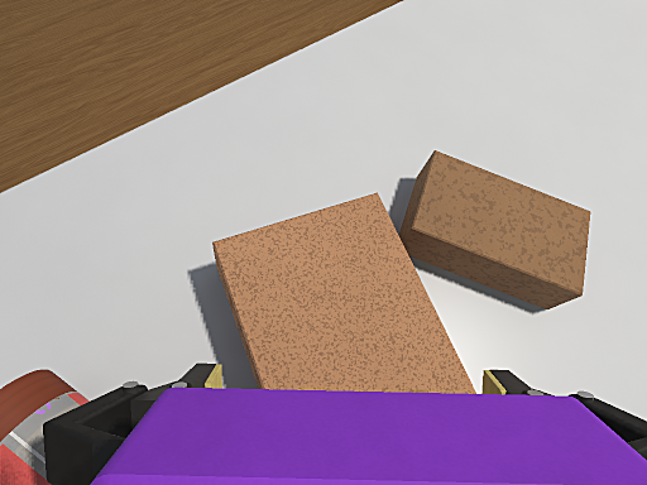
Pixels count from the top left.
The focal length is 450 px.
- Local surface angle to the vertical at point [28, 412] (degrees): 57
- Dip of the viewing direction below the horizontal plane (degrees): 65
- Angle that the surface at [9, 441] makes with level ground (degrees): 10
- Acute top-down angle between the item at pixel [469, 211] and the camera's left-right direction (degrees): 19
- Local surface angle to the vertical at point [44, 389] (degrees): 33
